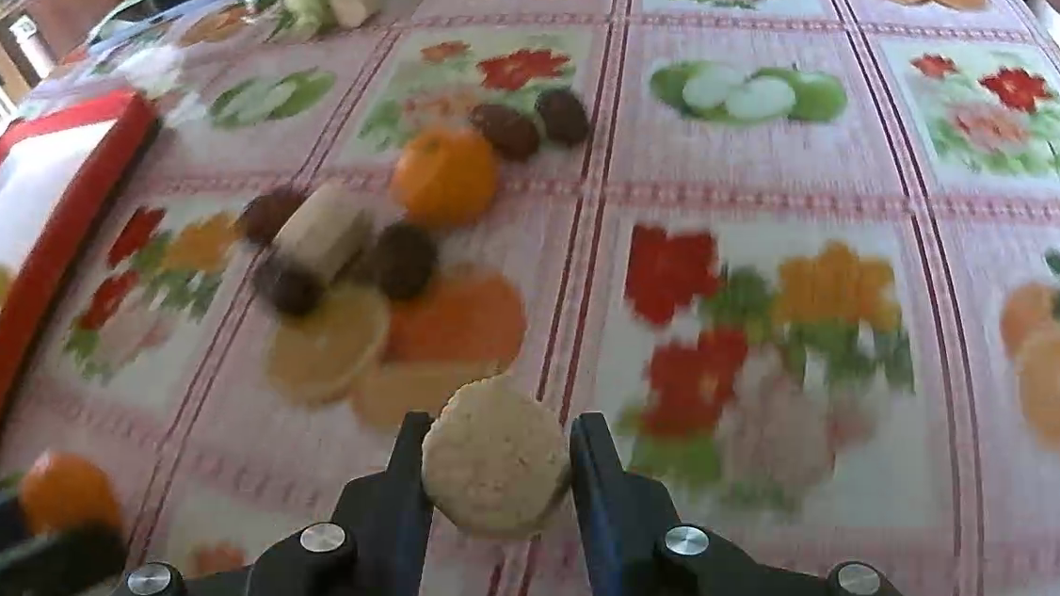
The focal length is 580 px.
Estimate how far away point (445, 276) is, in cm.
19.1
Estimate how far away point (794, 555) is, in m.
0.117
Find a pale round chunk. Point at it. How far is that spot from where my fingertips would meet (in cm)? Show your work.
Where the fingertips would meet: pixel (503, 438), depth ~ 12.9 cm
Pale round chunk: pixel (496, 457), depth ~ 10.0 cm
Ahead = object depth - fingertip depth = 10.0 - 12.9 = -2.9 cm
Right of the fingertips ~ -0.1 cm
Down from the fingertips ~ -0.5 cm
Distance = sqrt(ahead**2 + right**2 + down**2) = sqrt((-2.9)**2 + (-0.1)**2 + (-0.5)**2) = 2.9 cm
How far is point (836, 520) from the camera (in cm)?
11.9
